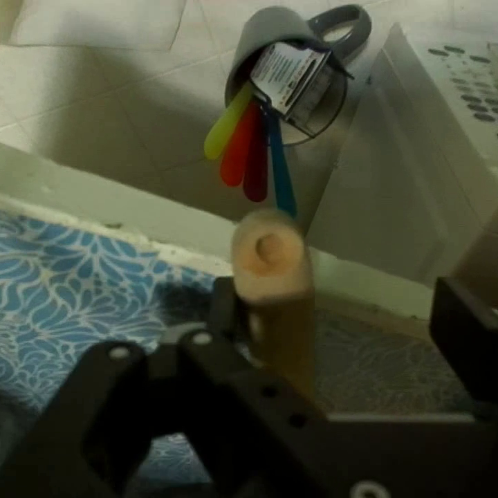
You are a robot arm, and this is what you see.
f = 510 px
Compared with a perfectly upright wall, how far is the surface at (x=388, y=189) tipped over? Roughly 1°
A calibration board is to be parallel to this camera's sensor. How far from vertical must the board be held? Roughly 45°
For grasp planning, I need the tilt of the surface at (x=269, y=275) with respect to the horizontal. Roughly 41°
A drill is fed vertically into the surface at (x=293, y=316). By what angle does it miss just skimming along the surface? Roughly 70°
